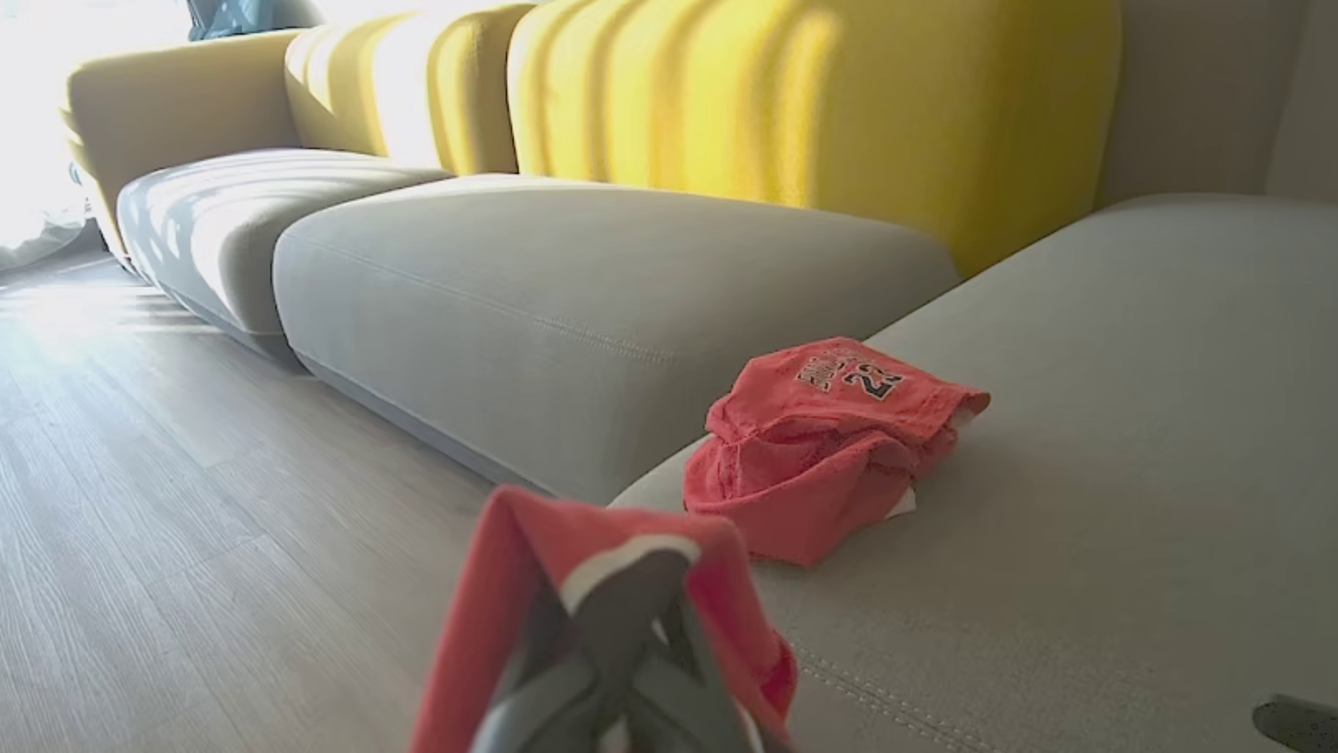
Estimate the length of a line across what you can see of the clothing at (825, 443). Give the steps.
Real span ≈ 13.4 cm
Edge pixels: (738, 378), (910, 507)
Span in pixels = √((910 - 738)² + (507 - 378)²) = 215 px
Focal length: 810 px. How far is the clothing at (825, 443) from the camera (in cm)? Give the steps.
Distance from the camera = focal length · real span / span in pixels = 810 · 13.4 / 215 = 50.5 cm
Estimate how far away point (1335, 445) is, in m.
0.520
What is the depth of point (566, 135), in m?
1.660
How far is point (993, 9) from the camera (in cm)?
100.9
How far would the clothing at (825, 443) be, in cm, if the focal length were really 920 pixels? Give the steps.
Distance from the camera = focal length · real span / span in pixels = 920 · 13.4 / 215 = 57.3 cm
